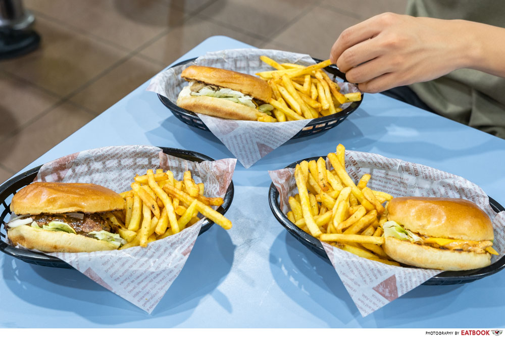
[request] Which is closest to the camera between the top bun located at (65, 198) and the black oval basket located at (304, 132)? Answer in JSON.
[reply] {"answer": "top bun"}
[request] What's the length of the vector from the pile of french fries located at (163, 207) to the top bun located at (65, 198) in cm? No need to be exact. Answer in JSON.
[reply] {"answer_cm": 10}
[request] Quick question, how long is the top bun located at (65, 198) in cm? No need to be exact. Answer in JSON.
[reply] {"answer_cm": 10}
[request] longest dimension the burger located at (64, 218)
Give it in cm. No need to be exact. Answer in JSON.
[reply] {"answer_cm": 11}
